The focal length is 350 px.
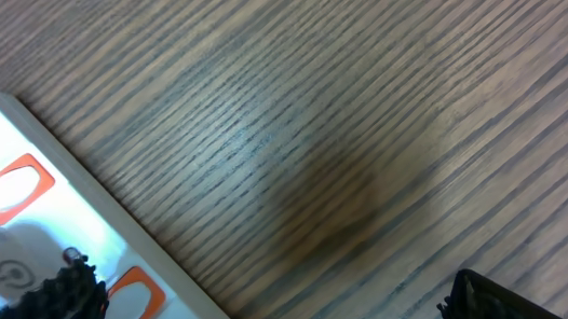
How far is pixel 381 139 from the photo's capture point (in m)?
0.133

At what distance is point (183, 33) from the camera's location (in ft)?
0.453

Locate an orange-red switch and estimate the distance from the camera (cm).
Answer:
(130, 295), 11.2 cm

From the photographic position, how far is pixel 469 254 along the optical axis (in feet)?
0.429

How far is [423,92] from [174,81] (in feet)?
0.317

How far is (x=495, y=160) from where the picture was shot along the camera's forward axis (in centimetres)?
13.2

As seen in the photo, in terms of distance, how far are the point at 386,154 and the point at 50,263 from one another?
4.64 inches

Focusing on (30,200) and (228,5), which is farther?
(228,5)

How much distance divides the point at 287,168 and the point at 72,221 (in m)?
0.076

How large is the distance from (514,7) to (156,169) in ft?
0.500

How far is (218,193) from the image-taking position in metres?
0.135

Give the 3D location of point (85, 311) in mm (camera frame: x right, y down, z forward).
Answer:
(-48, 37, 85)

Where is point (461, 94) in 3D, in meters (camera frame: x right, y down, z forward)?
(0.068, -0.025, 0.133)

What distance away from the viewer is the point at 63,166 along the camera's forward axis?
4.86 inches

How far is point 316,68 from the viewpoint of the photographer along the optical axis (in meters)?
0.135

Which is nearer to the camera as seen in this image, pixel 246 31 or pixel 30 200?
pixel 30 200

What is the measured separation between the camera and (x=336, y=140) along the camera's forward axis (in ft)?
0.439

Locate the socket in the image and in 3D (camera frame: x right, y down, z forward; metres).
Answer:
[4, 240], at (-0.078, 0.023, 0.097)
